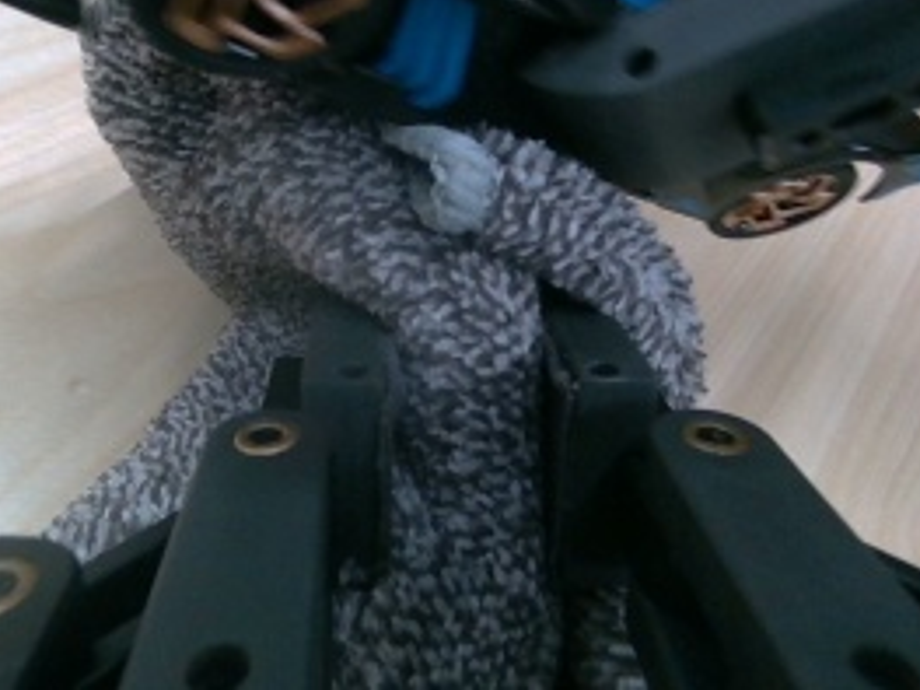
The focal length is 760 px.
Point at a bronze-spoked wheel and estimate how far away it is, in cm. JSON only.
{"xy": [792, 197], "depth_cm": 10.9}
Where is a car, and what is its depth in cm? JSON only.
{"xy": [704, 12], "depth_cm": 6.5}
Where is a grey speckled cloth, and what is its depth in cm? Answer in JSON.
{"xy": [274, 180], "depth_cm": 8.4}
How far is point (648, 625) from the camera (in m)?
0.064
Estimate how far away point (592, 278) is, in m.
0.078
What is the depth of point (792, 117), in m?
0.067
